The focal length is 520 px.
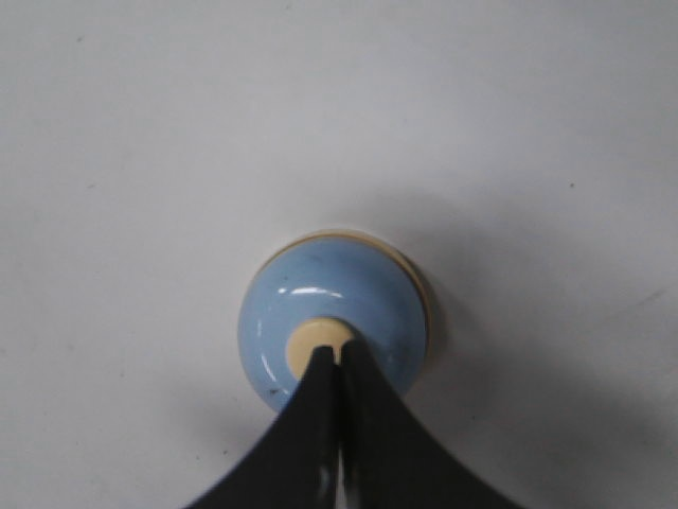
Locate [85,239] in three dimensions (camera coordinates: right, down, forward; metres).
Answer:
(-0.091, -0.001, 0.192)

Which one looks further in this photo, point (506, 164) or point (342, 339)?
point (506, 164)

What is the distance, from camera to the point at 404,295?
15.5 centimetres

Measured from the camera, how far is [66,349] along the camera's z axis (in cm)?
19.4

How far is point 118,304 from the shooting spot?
192mm

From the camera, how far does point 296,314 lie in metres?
0.146

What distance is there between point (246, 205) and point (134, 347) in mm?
67

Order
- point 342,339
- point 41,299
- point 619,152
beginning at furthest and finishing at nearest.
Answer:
point 41,299, point 619,152, point 342,339

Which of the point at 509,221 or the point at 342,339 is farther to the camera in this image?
the point at 509,221

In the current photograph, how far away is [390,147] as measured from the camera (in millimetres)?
180

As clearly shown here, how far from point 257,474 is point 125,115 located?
15.7 centimetres

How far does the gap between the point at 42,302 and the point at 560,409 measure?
18.8 centimetres

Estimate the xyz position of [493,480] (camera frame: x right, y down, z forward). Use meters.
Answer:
(0.054, 0.082, 0.181)

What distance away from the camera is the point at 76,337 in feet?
0.635

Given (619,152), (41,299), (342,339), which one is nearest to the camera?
(342,339)

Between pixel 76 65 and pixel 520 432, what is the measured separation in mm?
203

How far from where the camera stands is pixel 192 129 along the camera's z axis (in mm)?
187

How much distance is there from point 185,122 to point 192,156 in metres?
0.012

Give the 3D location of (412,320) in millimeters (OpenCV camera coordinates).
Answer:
(23, 23, 155)

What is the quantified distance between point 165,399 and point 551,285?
14.2 centimetres

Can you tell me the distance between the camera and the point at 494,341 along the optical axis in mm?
179

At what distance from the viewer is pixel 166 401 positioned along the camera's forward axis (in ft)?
0.627

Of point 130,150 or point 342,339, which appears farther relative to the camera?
point 130,150
